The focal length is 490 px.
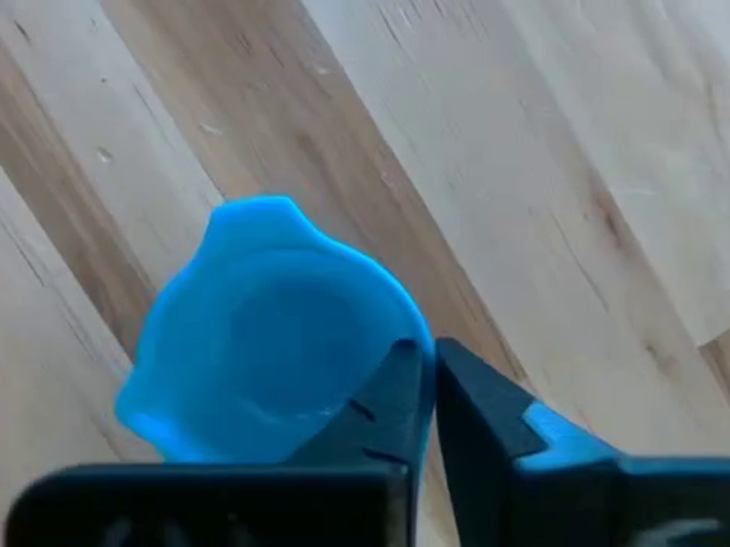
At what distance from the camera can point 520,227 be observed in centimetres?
13.0

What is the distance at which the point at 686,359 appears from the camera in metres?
0.132

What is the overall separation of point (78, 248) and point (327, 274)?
2.71 inches

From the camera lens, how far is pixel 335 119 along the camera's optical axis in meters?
0.128

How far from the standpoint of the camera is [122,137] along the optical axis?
0.128m

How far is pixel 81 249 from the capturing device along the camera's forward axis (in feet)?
0.428

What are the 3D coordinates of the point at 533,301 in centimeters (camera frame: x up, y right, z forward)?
(-0.8, 4.5, 13.1)

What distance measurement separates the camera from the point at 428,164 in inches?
5.06

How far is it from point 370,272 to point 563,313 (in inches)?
2.26

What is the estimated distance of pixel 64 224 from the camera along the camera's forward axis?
0.130m

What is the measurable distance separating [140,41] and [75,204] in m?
0.045

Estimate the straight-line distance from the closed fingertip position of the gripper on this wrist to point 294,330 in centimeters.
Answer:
3.3

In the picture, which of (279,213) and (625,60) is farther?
(625,60)

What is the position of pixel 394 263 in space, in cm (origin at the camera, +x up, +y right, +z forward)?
(0.3, 0.8, 13.1)

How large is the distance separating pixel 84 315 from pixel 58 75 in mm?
62

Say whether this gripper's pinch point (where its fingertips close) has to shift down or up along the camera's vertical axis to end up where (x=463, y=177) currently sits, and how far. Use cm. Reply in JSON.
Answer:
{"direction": "up", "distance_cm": 4.4}

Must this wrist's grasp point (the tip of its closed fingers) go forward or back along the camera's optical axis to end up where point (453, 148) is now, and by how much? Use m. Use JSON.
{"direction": "forward", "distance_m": 0.020}

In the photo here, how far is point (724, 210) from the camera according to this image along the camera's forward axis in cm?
12.9

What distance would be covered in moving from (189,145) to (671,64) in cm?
12.8

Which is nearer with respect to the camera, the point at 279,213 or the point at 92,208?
the point at 279,213

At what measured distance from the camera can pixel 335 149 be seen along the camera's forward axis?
0.128 meters

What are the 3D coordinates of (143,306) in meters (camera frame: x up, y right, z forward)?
(-0.009, -0.058, 0.131)

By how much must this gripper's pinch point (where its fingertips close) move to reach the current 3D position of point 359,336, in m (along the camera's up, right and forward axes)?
(0.004, -0.016, 0.010)

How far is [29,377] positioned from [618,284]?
16.0 cm
